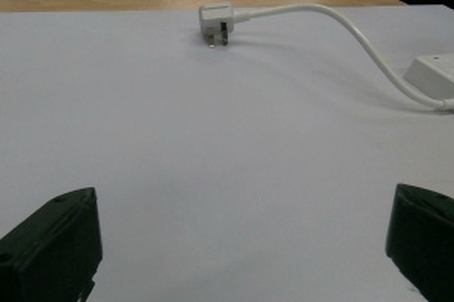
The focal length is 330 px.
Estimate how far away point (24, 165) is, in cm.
19.6
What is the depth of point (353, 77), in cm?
33.9
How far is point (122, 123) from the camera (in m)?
0.236
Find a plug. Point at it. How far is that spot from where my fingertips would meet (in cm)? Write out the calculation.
Where the fingertips would meet: pixel (239, 200), depth: about 11.2 cm
Plug: pixel (213, 14), depth: about 33.1 cm
Forward = object depth - fingertip depth = 33.1 - 11.2 = 21.9 cm
Right of the fingertips: about -0.5 cm
Down from the fingertips: about -17.6 cm
Total distance = sqrt(forward^2 + right^2 + down^2) = sqrt(21.9^2 + (-0.5)^2 + (-17.6)^2) = 28.1 cm
